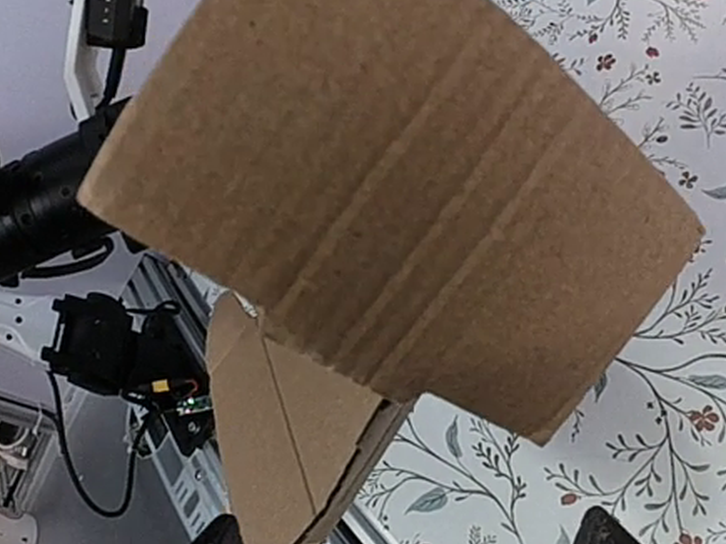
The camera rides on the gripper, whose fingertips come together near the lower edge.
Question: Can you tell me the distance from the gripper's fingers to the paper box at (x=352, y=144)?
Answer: Approx. 7.0 centimetres

